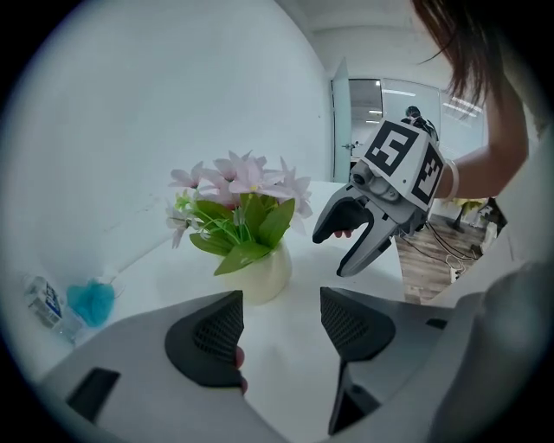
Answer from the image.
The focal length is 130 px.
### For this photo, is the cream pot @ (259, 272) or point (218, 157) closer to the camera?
the cream pot @ (259, 272)

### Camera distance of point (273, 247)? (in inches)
5.9 inches

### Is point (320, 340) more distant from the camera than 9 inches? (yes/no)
no

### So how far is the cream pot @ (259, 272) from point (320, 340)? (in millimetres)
120 millimetres

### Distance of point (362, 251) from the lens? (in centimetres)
12.1 centimetres

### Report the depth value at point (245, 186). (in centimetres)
11.4 centimetres

